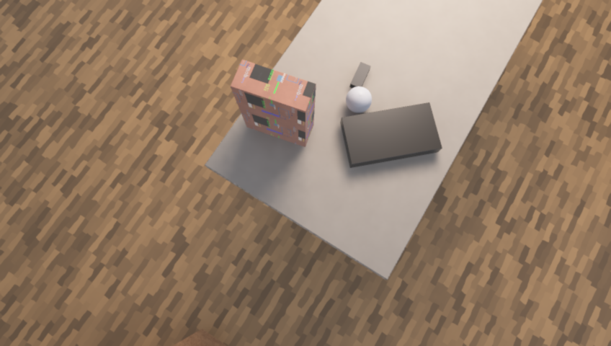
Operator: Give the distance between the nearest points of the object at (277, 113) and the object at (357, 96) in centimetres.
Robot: 10.2 centimetres.
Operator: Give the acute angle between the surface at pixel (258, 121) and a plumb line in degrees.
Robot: 0 deg.
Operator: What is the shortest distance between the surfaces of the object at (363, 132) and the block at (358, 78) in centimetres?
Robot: 8.3 centimetres.
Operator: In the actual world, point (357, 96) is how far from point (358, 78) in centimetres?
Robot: 9.3 centimetres.
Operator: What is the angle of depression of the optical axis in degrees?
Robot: 76 deg.
